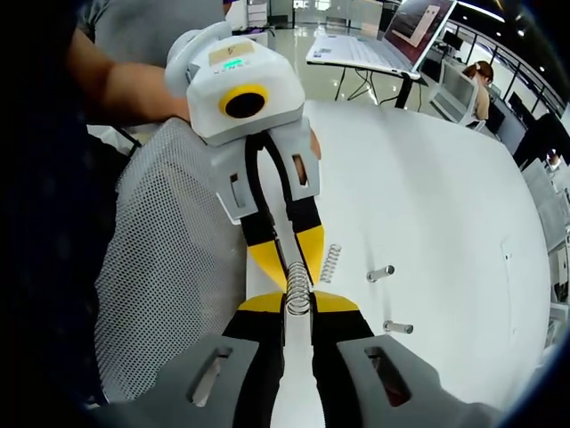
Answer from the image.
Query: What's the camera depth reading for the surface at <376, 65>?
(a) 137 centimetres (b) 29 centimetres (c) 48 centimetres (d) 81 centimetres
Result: b
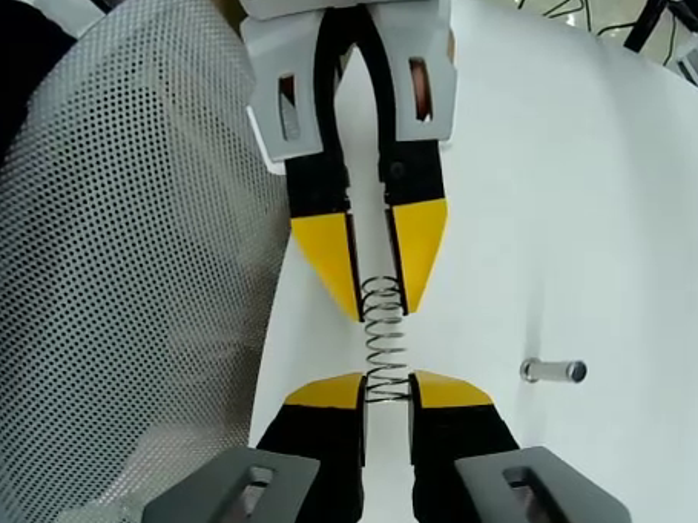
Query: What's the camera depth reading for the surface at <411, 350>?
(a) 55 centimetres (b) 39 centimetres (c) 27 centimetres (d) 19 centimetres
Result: d
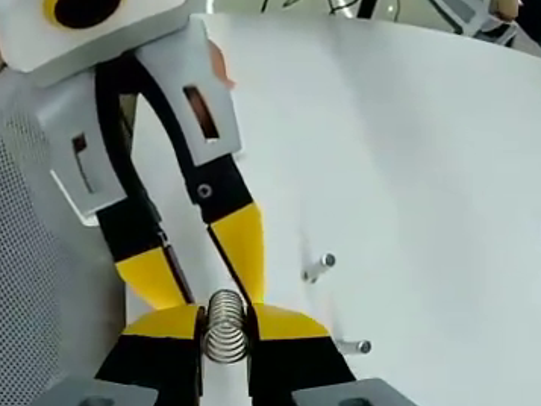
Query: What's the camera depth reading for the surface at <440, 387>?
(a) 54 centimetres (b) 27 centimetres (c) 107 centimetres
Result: b
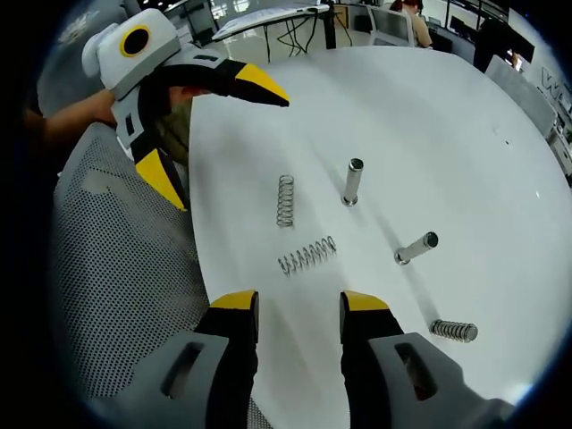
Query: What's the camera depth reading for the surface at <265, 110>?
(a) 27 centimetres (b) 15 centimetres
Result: a
